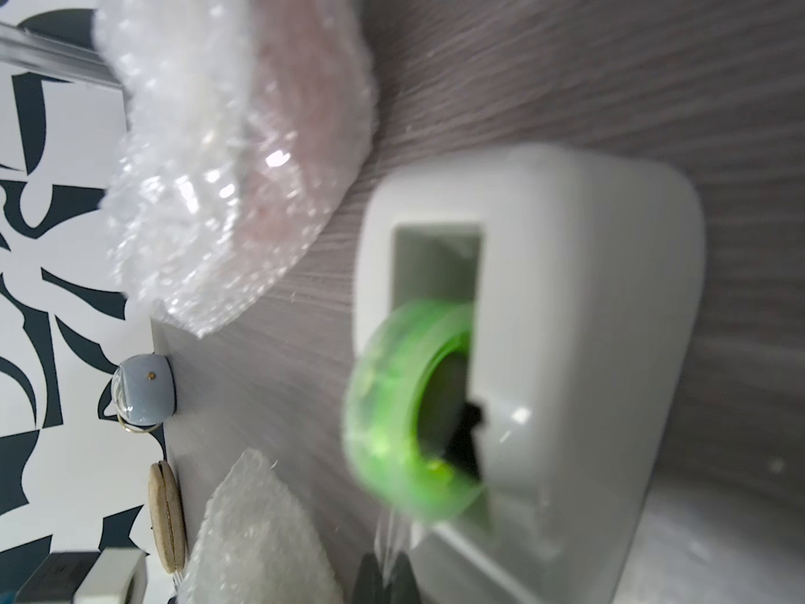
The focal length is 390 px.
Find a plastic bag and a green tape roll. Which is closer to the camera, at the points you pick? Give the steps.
Plastic bag: pixel (260, 599), depth ≈ 18.6 cm
Green tape roll: pixel (425, 330), depth ≈ 7.4 cm
Depths: 7.4 < 18.6
Closer to the camera: green tape roll
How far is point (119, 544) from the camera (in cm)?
66.4
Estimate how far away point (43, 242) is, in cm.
53.7
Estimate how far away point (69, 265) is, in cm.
55.9
